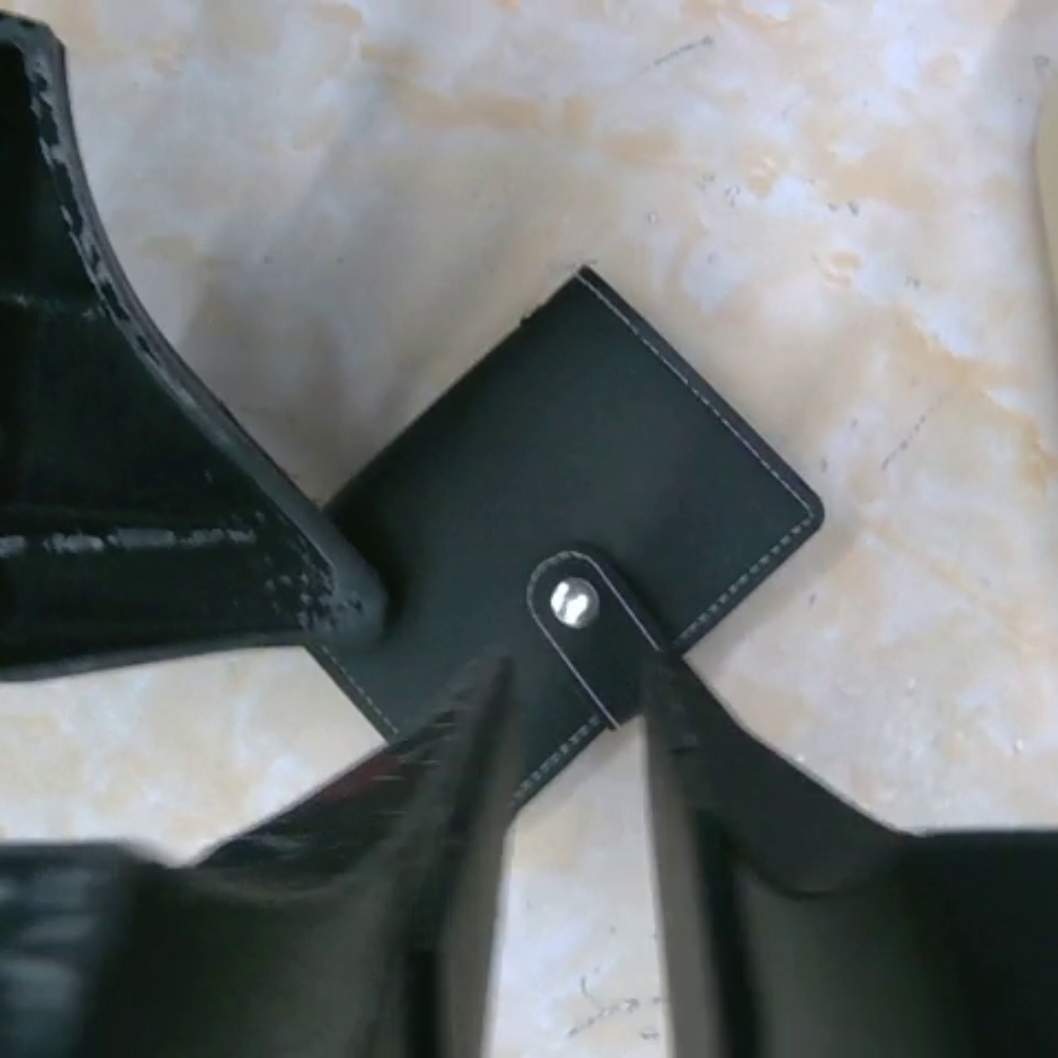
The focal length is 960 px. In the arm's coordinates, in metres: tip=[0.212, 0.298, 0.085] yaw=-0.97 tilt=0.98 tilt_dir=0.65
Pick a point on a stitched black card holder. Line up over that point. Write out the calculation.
Stitched black card holder: at (578, 450)
Going straight down, the gripper lands at: (607, 658)
Error right in the image ≈ -0.006 m
Error up in the image ≈ 0.046 m
Image right, in the arm's axes = (cos(yaw), sin(yaw)) = (cos(-0.97), sin(-0.97)) = (0.565, -0.825)
Image up, in the arm's axes = (-sin(yaw), cos(yaw)) = (0.825, 0.565)
Move = error right × image right + error up × image up = -0.006 × (0.565, -0.825) + 0.046 × (0.825, 0.565) = (0.035, 0.031) m
New position = tip + move = (0.212, 0.298) + (0.035, 0.031) = (0.247, 0.329) m
Distance to move = √(0.035² + 0.031²) = 0.047 m
Lined up to begin with (within 0.02 m)? 0.047 ≥ 0.02, so no
